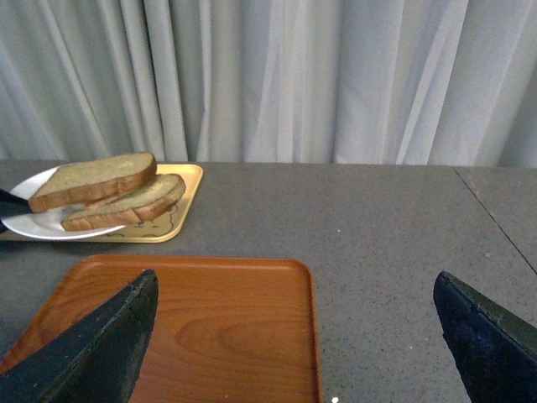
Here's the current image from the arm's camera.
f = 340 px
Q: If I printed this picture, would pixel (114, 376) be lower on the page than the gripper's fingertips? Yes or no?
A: yes
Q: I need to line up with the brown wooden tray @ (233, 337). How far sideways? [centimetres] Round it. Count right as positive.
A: -5
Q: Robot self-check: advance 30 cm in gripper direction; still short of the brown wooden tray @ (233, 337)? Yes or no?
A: no
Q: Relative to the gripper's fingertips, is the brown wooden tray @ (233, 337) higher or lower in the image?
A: lower
